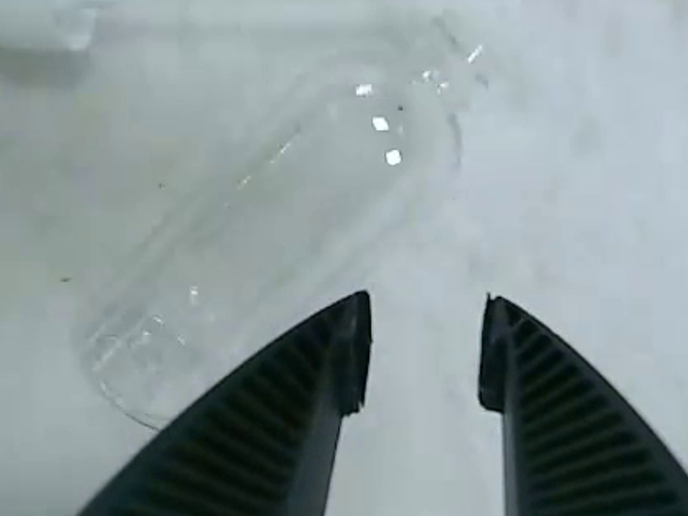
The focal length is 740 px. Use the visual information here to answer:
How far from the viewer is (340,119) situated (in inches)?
7.45

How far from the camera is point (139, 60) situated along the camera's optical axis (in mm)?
197

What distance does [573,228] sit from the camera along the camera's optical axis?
190mm

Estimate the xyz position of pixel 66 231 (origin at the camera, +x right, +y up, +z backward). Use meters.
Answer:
(-0.071, 0.007, -0.202)

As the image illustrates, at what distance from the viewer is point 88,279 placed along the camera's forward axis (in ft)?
0.667

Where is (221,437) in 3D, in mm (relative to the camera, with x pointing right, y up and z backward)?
(-16, -24, -102)

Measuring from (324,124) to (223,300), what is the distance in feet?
0.177

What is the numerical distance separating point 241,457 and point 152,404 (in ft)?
0.386

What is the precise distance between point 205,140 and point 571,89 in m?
0.095

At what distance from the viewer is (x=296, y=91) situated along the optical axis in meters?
0.192

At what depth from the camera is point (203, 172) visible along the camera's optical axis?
0.656ft

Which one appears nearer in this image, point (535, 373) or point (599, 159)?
point (535, 373)

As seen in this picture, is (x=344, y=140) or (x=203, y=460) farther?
(x=344, y=140)

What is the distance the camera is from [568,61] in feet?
0.595

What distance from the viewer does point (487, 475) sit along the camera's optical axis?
0.206 meters

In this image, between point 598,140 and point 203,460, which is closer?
point 203,460

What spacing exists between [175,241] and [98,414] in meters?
0.052

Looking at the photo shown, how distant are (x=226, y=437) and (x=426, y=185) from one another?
107mm

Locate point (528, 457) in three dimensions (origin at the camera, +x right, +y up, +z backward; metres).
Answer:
(0.024, -0.026, -0.094)

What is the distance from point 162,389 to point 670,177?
14.6 cm

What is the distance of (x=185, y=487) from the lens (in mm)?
94
